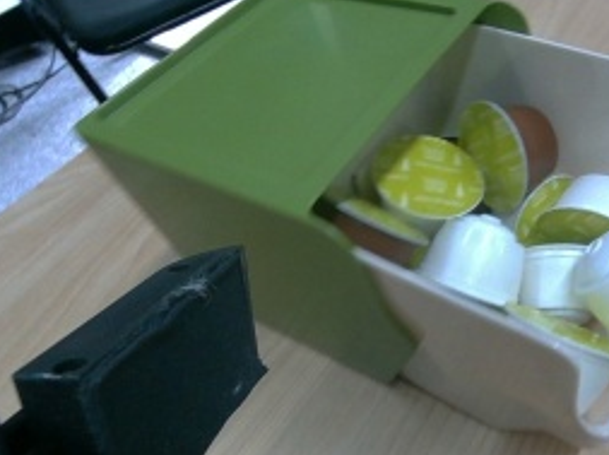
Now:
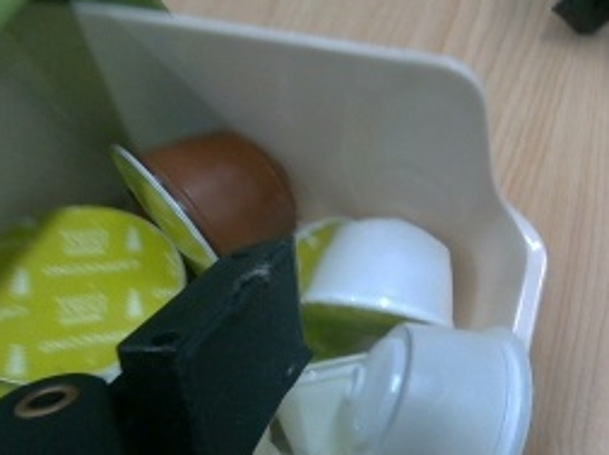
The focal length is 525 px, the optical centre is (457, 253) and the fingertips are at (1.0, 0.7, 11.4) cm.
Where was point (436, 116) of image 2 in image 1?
out of view
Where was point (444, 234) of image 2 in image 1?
out of view
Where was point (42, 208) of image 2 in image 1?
[411, 133]
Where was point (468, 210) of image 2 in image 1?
out of view
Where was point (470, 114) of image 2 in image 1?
out of view
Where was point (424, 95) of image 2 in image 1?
out of view
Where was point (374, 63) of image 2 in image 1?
out of view
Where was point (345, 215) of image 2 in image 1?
[572, 174]
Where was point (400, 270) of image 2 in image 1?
out of view
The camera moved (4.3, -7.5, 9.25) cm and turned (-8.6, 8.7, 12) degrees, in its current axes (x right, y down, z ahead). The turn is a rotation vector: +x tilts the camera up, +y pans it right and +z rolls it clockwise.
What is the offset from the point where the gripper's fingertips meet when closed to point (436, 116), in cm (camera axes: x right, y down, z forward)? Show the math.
In image 1: out of view, so can't triangulate
Depth ≈ 13.3 cm
Right of the camera = (x - centre x) · depth / focal length = (436 - 457) · 13.3 / 525 = -0.5 cm
Down from the camera = (y - centre y) · depth / focal length = (116 - 253) · 13.3 / 525 = -3.5 cm
Offset = (right, down, depth) - fingertips = (-0.5, -3.5, 13.3) - (1.0, 0.7, 11.4) = (-1.5, -4.2, 1.9) cm
Is that point where the fingertips would close? no
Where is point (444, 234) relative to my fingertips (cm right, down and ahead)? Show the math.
In image 1: out of view, so can't triangulate
Depth ≈ 16.6 cm
Right of the camera = (x - centre x) · depth / focal length = (444 - 457) · 16.6 / 525 = -0.4 cm
Down from the camera = (y - centre y) · depth / focal length = (234 - 253) · 16.6 / 525 = -0.6 cm
Offset = (right, down, depth) - fingertips = (-0.4, -0.6, 16.6) - (1.0, 0.7, 11.4) = (-1.4, -1.3, 5.2) cm
Is that point where the fingertips would close? no
